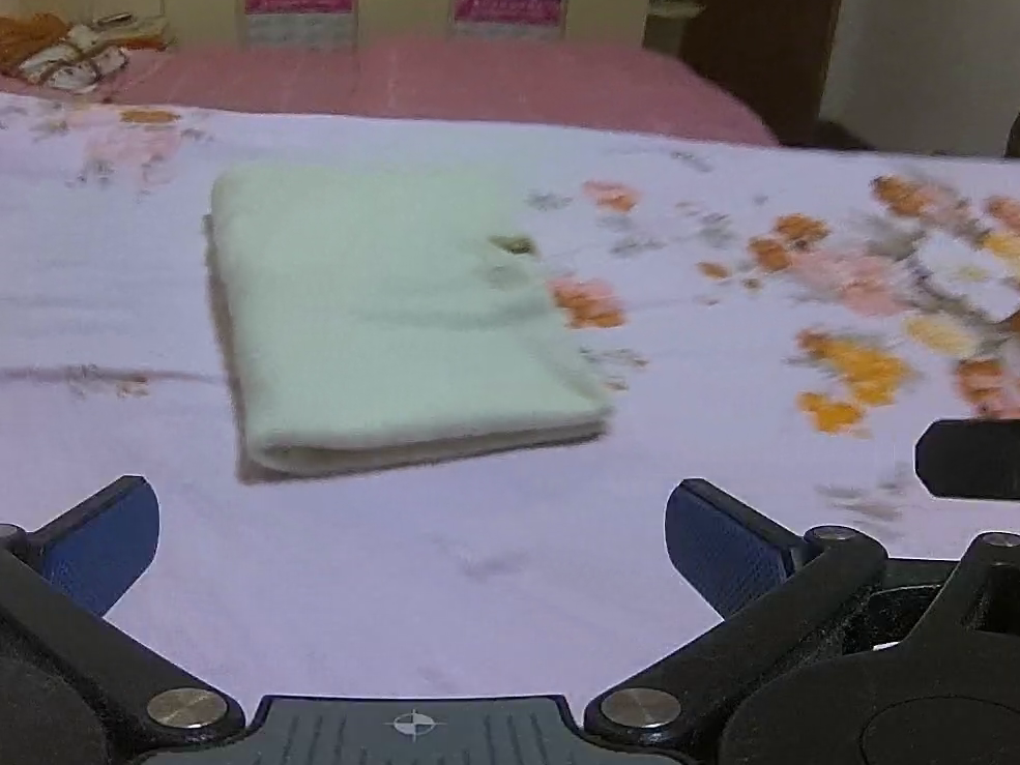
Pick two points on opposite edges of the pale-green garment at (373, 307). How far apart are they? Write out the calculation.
Actual size ≈ 18.0 cm
Opposite edges: (227, 328), (546, 284)
Apparent size = √((546 - 227)² + (328 - 284)²) = 322 px
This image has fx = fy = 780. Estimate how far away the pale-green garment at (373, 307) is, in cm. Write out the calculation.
Depth = focal length · actual size / apparent size = 780 · 18.0 / 322 = 43.6 cm
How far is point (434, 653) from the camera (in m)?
0.255
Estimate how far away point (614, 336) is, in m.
0.449
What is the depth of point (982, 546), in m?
0.077
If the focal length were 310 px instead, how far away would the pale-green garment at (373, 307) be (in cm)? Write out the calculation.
Depth = focal length · actual size / apparent size = 310 · 18.0 / 322 = 17.3 cm
